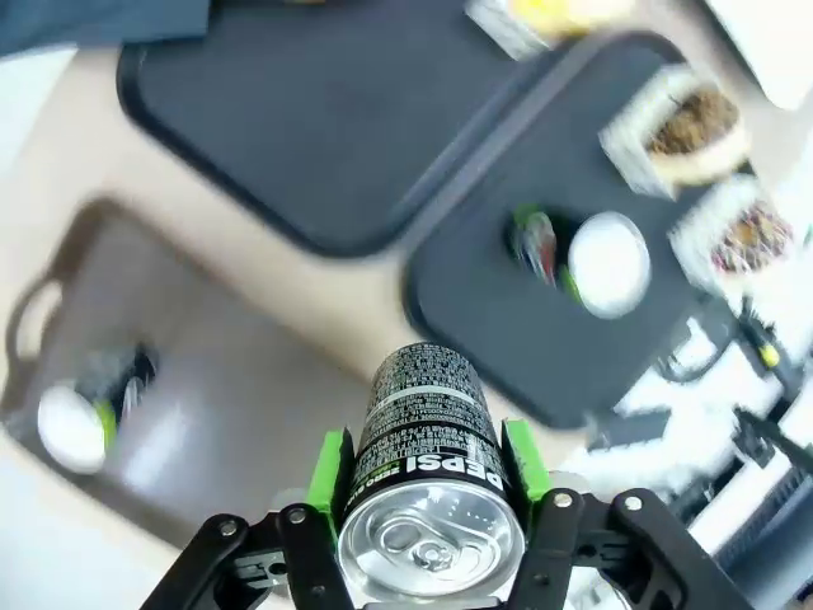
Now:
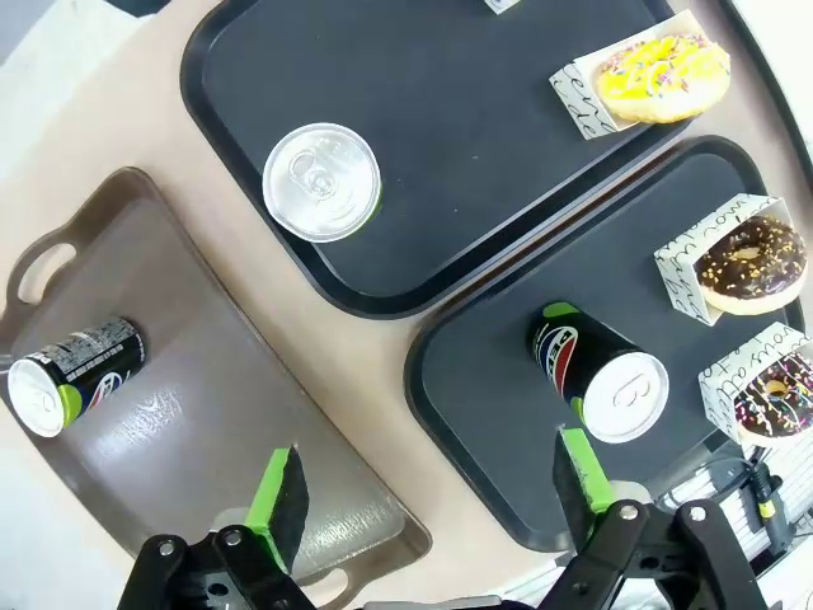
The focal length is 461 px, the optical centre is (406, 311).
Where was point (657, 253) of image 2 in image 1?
[603, 143]
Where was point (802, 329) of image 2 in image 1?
[754, 175]
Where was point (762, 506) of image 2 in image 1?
[765, 354]
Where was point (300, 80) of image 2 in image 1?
[232, 67]
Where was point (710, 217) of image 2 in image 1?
[643, 101]
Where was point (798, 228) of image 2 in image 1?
[729, 88]
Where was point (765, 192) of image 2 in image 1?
[687, 64]
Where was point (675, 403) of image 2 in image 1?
[655, 272]
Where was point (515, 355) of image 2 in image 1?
[499, 262]
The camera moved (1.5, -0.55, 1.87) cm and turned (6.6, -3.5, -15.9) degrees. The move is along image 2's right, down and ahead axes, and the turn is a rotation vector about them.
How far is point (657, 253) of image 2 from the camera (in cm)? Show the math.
Same point in image 1: (603, 143)
Lens distortion: too large to triangulate
Estimated depth ≈ 31.2 cm
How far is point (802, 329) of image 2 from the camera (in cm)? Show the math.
Same point in image 1: (754, 175)
Lens distortion: too large to triangulate
Estimated depth ≈ 33.0 cm
